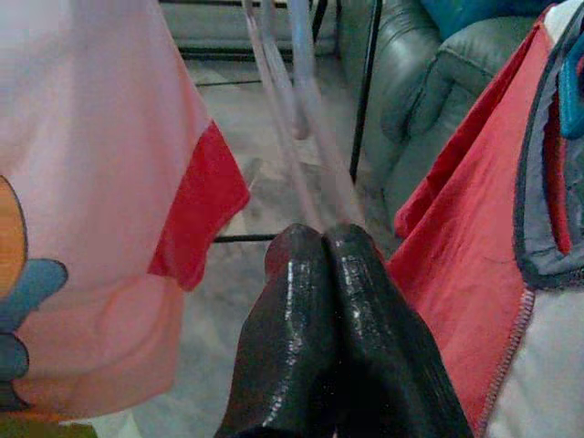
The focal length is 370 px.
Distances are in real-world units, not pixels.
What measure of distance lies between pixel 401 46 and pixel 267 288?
31.85 inches

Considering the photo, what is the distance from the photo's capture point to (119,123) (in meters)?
0.245

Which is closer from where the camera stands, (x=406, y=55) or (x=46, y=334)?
(x=46, y=334)

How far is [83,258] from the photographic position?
24.8 cm

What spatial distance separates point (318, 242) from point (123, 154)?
219 millimetres

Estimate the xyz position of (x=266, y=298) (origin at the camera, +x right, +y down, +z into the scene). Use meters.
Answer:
(-0.005, 0.016, 0.069)

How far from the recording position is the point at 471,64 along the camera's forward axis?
1.885ft

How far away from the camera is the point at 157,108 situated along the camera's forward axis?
10.40 inches

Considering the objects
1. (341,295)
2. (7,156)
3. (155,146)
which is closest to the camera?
(341,295)

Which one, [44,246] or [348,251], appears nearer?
[348,251]

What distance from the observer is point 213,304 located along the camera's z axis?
0.818 m

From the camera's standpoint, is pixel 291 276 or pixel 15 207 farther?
pixel 15 207

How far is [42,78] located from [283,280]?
214 millimetres

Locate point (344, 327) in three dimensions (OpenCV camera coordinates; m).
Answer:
(0.009, 0.019, 0.063)

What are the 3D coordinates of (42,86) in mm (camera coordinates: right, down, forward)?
(-142, -73, 205)

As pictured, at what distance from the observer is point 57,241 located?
22.9cm

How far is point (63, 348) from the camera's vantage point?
26.6 cm

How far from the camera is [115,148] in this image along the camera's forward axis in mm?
248

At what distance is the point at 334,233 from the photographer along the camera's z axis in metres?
0.083

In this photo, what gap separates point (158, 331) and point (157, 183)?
0.452ft

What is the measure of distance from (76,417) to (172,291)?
0.123 metres

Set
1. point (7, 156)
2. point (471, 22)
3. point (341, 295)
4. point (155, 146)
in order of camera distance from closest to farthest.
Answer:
point (341, 295) < point (7, 156) < point (155, 146) < point (471, 22)

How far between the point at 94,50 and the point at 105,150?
61 mm
